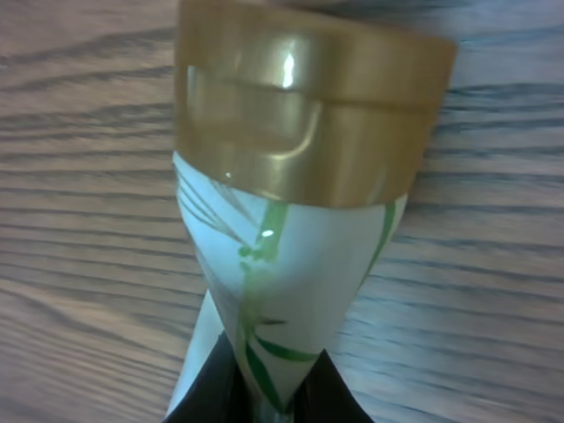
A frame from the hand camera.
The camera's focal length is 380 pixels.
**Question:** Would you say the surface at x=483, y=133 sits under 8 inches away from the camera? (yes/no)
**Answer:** Yes.

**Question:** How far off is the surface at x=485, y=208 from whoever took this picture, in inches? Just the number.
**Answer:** 4.1

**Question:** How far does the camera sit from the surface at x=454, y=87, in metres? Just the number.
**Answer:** 0.096

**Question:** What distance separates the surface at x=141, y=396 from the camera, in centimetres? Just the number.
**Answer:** 16.3

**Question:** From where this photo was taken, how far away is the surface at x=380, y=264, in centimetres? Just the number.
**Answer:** 11.7

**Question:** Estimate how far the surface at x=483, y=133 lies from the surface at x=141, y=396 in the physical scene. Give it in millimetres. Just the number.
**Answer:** 164

